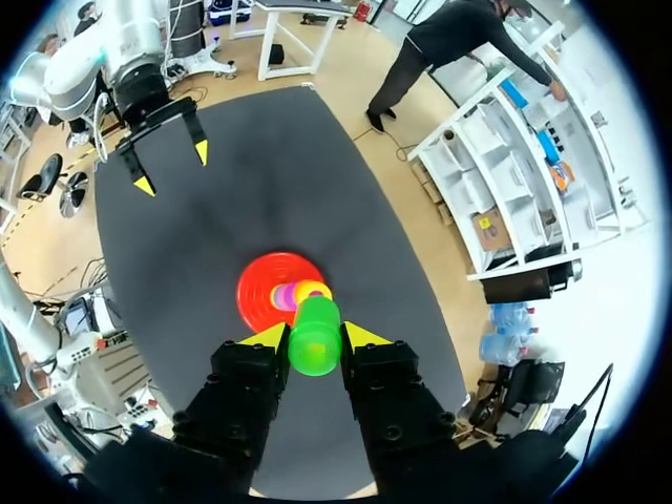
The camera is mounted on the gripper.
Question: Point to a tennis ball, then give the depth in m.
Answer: Tennis ball not visible

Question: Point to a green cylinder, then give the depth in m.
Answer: <314, 348>, 0.09m

